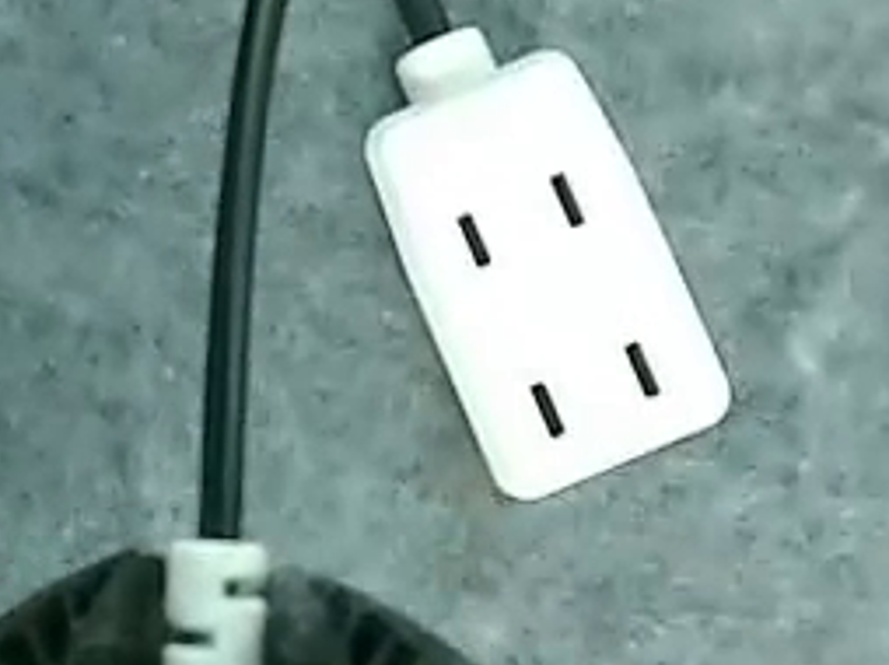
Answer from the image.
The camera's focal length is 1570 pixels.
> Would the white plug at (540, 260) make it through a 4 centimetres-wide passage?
Yes.
